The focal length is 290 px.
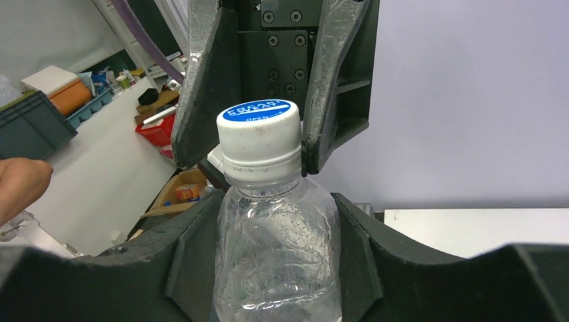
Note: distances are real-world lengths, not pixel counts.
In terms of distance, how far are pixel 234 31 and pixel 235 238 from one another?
0.10 m

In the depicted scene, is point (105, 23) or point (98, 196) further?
point (105, 23)

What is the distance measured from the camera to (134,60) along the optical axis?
8.799ft

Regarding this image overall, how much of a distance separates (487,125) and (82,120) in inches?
96.23

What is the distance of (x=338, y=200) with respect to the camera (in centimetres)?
12.8

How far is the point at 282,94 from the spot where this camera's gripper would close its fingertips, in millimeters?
58

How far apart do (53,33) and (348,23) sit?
2766mm

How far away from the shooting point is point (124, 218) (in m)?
2.32

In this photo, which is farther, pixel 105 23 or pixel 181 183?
pixel 105 23

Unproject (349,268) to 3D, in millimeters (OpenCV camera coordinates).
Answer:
(24, 39, 105)

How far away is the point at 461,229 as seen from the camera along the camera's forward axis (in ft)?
2.26

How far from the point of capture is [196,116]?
11.5 cm

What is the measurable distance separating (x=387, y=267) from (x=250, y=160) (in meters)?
0.05

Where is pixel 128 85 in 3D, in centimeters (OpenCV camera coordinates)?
(-133.4, -65.1, 250.6)

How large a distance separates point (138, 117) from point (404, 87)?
2.45m

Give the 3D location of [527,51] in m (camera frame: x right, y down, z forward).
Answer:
(0.410, -0.183, 0.481)

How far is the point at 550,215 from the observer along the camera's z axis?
2.102 ft

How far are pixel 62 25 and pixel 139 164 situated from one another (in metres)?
1.18

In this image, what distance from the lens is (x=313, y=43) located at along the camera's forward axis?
0.16 m

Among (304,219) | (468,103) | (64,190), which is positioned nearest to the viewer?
(304,219)

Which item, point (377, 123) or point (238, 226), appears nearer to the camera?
point (238, 226)

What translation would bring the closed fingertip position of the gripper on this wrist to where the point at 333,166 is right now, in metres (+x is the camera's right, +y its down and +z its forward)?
(0.139, -0.004, 0.621)

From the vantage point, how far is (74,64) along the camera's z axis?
2233mm

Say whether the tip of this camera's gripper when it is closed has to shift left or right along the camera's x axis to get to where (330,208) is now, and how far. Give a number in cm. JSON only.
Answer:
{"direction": "right", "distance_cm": 2.2}

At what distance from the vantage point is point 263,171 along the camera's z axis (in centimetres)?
9.8

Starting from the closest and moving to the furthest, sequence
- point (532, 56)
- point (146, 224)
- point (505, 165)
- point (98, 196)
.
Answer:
point (532, 56) < point (505, 165) < point (98, 196) < point (146, 224)

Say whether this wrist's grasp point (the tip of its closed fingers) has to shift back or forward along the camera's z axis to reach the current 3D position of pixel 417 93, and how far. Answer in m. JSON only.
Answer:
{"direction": "forward", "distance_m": 0.428}
